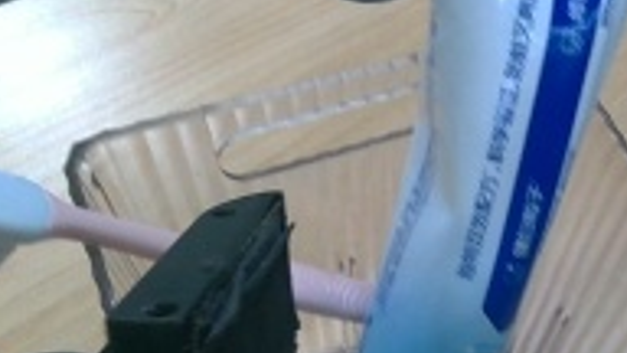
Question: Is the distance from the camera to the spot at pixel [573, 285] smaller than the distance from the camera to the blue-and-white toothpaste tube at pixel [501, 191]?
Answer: No.

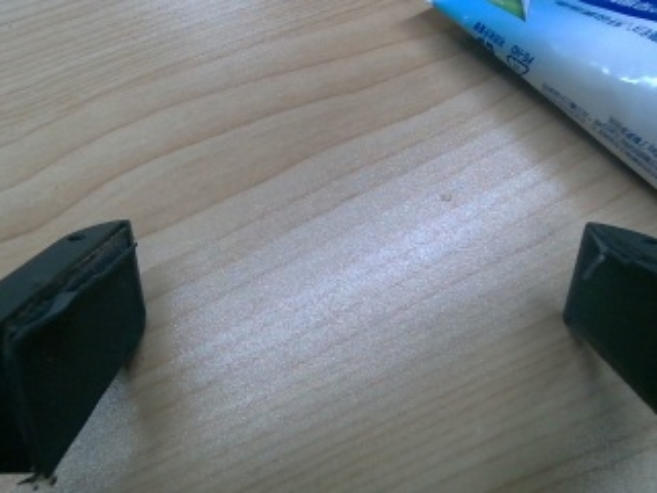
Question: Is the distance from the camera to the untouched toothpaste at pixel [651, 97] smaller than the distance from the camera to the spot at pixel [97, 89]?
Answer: Yes.

